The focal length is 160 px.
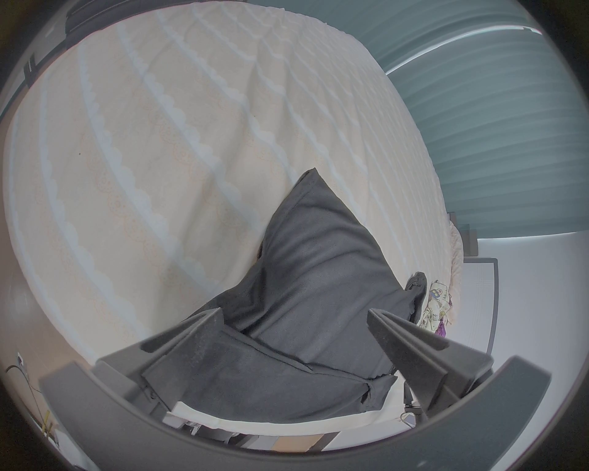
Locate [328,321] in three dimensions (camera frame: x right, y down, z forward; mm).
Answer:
(49, 121, 207)

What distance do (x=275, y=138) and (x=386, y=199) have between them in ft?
0.93

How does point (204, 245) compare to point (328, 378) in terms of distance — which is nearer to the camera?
point (204, 245)

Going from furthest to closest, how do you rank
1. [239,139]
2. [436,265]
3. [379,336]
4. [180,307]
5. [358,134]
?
1. [436,265]
2. [358,134]
3. [239,139]
4. [180,307]
5. [379,336]

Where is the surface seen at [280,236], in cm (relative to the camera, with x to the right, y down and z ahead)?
(-1.5, 0.2, 17.5)

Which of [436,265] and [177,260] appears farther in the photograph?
[436,265]

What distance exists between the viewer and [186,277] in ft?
0.42

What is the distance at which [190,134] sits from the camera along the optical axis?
13.1 cm

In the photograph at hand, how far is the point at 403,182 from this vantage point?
0.41m

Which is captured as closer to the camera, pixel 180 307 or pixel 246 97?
pixel 180 307

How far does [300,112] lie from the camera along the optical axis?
0.692 feet

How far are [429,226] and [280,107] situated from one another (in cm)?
72.5

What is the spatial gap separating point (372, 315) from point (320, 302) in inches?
4.86

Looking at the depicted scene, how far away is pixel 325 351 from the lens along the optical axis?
20.1 centimetres

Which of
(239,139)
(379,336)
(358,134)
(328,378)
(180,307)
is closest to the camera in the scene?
(379,336)

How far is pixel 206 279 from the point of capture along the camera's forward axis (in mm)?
137

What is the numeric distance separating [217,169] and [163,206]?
0.211 feet

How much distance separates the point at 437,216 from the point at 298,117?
3.131 ft

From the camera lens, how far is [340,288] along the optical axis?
0.22m

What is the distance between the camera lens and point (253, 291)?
0.15 metres

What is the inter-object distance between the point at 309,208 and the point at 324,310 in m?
0.14

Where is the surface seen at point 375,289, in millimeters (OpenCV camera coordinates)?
(157, 105, 277)

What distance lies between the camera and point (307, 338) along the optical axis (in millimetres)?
184
